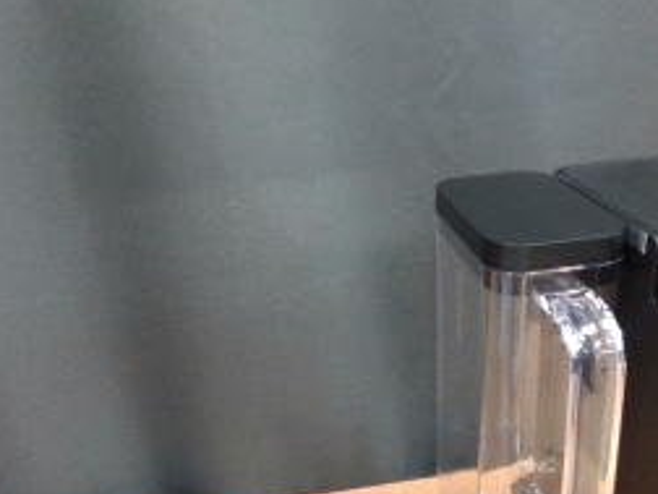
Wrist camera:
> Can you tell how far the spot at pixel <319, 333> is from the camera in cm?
64.2
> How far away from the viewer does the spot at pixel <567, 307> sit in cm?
39.5
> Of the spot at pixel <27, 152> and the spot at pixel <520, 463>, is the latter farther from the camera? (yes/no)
No.
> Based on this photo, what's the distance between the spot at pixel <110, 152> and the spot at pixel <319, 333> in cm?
21.1
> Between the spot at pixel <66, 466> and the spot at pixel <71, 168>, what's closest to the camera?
spot at pixel <71, 168>
